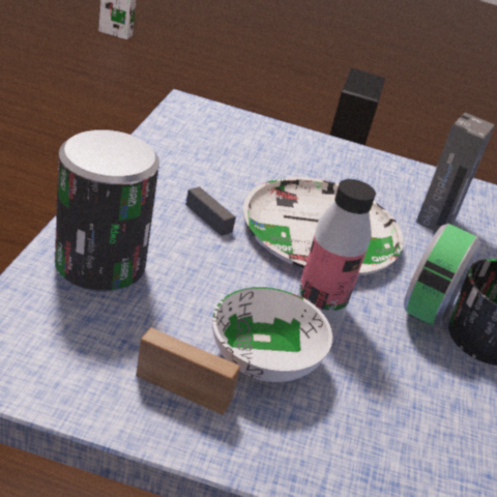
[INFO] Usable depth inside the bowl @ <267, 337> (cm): 3
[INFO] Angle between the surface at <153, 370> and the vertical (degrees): 0
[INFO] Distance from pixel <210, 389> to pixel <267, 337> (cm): 9
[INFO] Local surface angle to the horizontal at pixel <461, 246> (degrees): 16
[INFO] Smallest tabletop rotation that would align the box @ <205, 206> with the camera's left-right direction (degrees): 50
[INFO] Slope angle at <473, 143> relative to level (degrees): 90
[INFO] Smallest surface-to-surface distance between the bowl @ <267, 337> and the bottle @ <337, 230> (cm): 2
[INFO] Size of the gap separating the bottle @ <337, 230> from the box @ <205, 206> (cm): 10
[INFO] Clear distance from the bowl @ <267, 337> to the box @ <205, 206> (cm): 11
